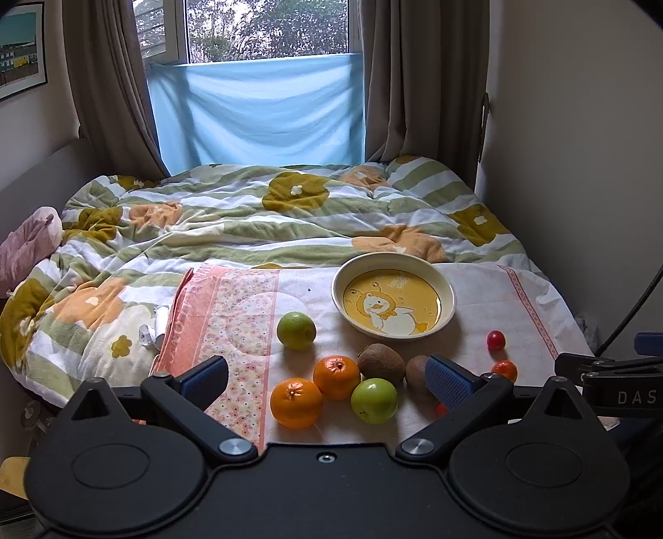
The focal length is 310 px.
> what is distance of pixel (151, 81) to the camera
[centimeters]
The camera is 121.6 cm from pixel (151, 81).
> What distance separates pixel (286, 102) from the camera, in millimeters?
That's 1416 mm.
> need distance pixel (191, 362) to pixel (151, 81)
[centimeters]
Just about 166.6 cm.
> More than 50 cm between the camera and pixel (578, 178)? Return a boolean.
true
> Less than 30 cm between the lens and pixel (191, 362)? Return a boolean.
false
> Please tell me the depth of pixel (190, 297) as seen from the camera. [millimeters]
I'd estimate 517 mm.
